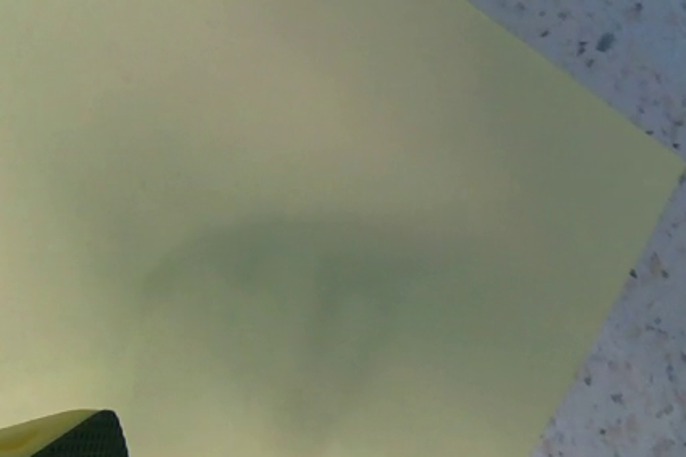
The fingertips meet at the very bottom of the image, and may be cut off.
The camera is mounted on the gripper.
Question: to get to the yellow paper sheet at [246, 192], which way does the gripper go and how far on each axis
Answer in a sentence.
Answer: The yellow paper sheet is 4cm to the left, 2cm up and 5cm forward.

